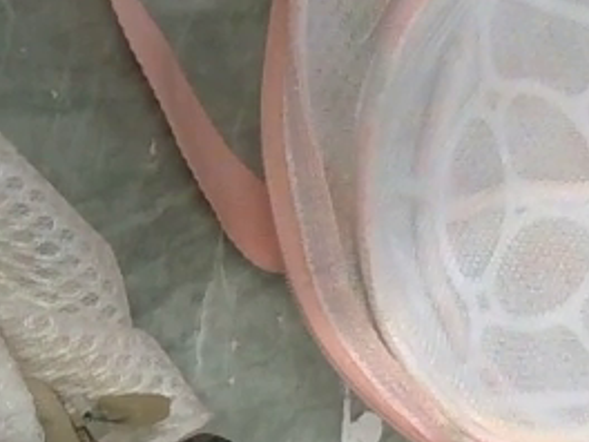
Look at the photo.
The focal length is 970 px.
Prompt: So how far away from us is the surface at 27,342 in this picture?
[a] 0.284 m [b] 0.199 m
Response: [b]

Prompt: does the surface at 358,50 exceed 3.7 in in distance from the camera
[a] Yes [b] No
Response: [a]

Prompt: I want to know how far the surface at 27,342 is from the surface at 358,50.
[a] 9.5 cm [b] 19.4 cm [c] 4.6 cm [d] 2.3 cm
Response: [a]

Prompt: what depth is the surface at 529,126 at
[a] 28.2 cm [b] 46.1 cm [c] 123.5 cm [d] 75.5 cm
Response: [a]

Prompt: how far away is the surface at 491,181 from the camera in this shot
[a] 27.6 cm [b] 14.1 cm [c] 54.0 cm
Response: [a]

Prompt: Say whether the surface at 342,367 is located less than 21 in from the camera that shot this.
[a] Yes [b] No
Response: [a]

